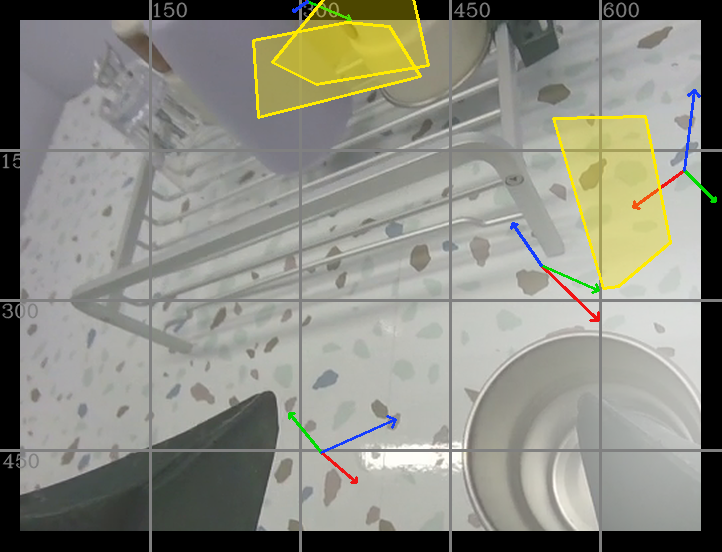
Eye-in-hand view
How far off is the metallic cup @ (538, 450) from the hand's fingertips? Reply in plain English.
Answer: The metallic cup @ (538, 450) lies roughly 0.090 m from the fingertips.
